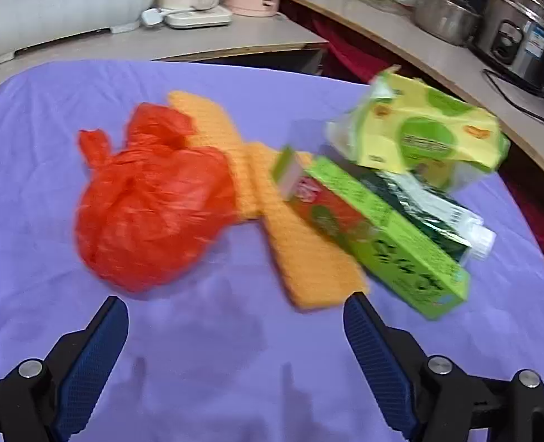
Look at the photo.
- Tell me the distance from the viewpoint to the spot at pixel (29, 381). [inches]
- 2.3 in
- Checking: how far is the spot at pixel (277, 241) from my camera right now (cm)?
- 23.2 cm
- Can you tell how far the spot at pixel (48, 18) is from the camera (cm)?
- 40.9 cm
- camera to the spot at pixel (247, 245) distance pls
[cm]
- 24.7 cm
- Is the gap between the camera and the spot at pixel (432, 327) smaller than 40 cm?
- yes
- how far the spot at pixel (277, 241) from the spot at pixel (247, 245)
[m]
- 0.027 m
